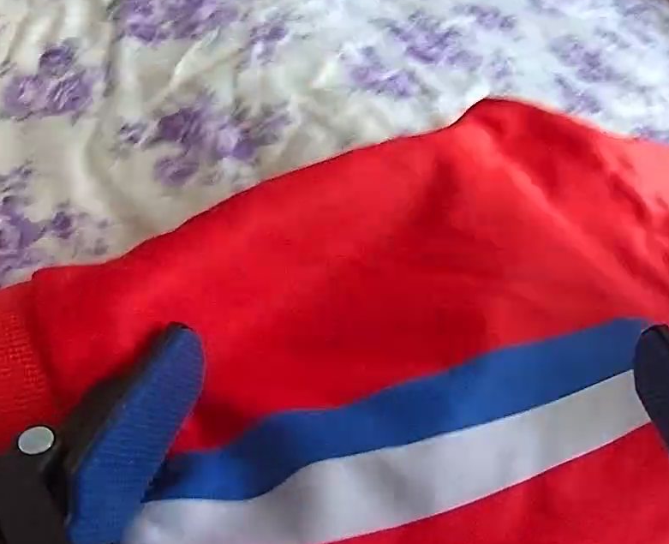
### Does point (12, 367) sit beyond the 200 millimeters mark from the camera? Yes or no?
No.

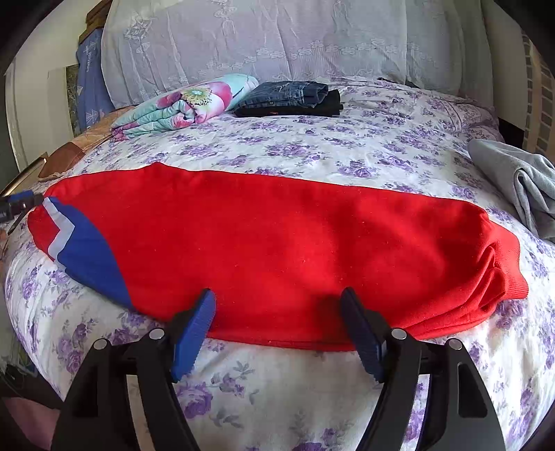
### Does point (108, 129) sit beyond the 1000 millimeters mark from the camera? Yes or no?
No.

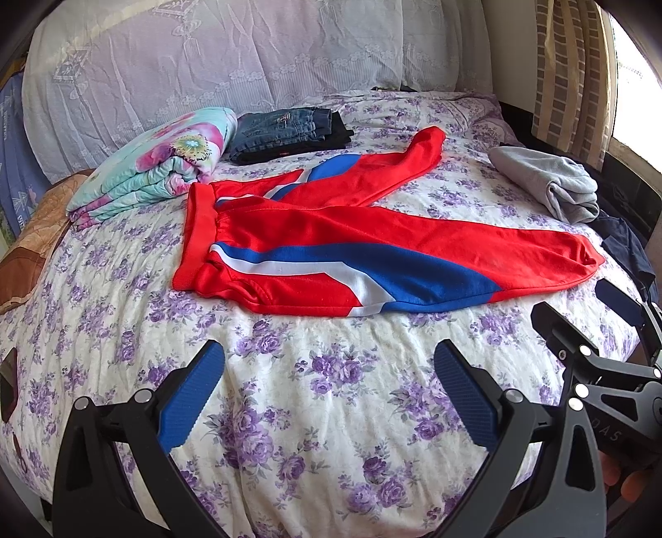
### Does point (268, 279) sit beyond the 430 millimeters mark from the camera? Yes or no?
No.

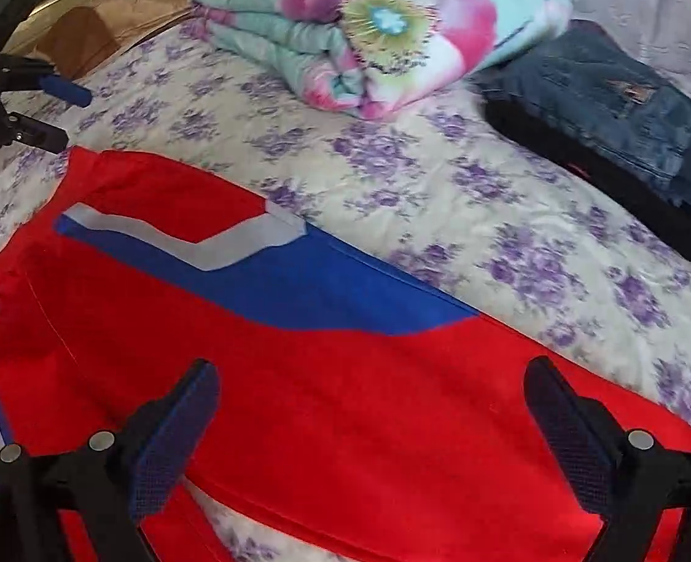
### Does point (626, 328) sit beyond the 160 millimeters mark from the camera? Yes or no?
Yes.

